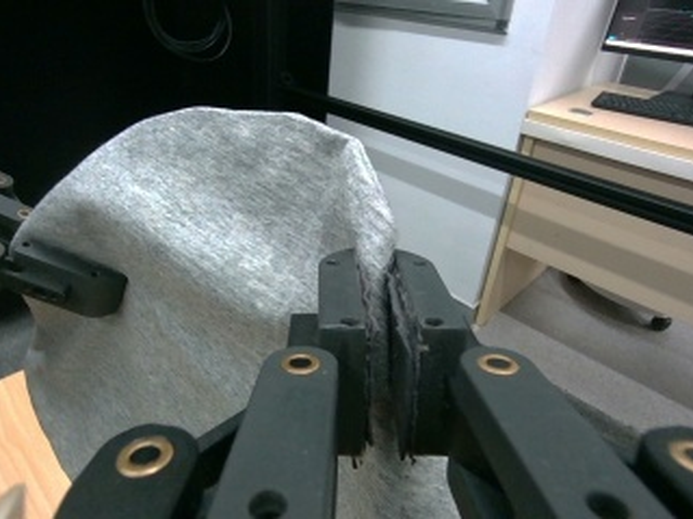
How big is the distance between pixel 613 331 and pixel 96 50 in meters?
1.817

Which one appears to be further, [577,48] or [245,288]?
[577,48]

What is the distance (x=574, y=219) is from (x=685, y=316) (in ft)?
1.153

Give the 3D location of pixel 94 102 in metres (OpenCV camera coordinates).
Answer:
(-0.699, -0.435, 1.276)

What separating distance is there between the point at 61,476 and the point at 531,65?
48.05 inches

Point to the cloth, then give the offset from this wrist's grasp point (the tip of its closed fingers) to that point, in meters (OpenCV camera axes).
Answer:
(202, 241), offset (-0.056, -0.013, 0.050)

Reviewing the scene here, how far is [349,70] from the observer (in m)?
1.511

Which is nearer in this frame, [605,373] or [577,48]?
[577,48]

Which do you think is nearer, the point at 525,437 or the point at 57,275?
the point at 525,437

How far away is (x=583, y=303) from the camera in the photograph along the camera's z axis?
1.749 metres

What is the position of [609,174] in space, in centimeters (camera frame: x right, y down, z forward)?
(63.7, -20.8, 115.4)

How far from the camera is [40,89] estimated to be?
45.95 inches

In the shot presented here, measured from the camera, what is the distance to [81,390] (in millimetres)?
216

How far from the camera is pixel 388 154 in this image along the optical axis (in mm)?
1581

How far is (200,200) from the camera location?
0.555 ft

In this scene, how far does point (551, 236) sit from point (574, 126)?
314 mm

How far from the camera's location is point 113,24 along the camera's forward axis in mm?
1235

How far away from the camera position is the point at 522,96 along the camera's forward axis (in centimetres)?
119.2
